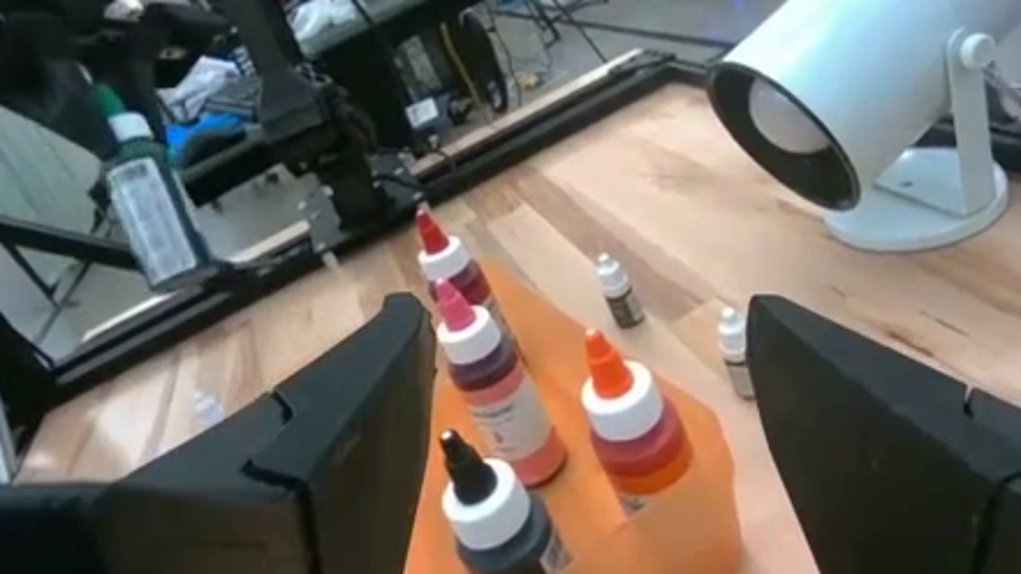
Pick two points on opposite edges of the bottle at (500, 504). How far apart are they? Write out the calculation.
True size: about 2.7 cm
Endpoints: (455, 531), (525, 490)
Apparent size = sqrt((525 - 455)^2 + (531 - 490)^2) = 81 px
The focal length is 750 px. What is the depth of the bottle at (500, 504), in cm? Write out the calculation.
Depth = focal length * true size / apparent size = 750 * 2.7 / 81 = 25.0 cm
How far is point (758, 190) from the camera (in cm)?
55.6
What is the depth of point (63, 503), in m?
0.035
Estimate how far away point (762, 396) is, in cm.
10.1
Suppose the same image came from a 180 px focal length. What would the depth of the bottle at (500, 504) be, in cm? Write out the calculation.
Depth = focal length * true size / apparent size = 180 * 2.7 / 81 = 6.0 cm
